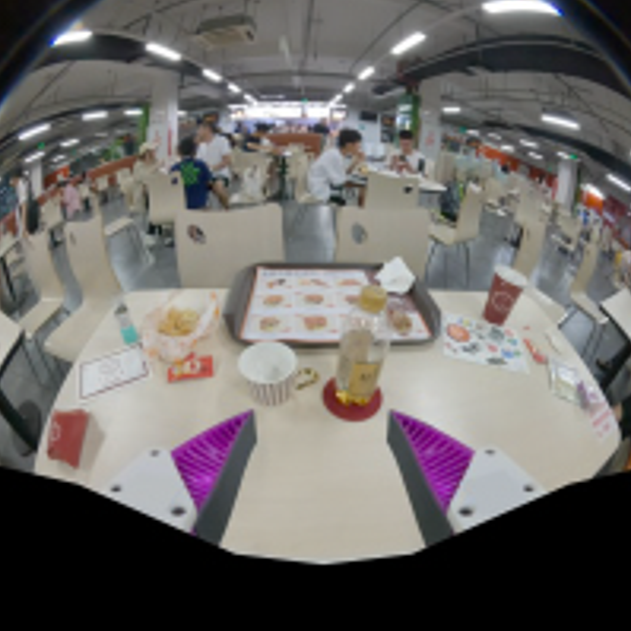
At what distance from the camera does the surface at (470, 210) appear?
A) 1002 mm
B) 2973 mm
C) 1726 mm
C) 1726 mm

At what distance from the camera does the surface at (274, 331) appear?
A) 508 mm
B) 112 mm
C) 239 mm
D) 1079 mm
A) 508 mm

At what distance from the camera does the surface at (451, 188) appear?
A) 2202 mm
B) 870 mm
C) 1385 mm
A) 2202 mm

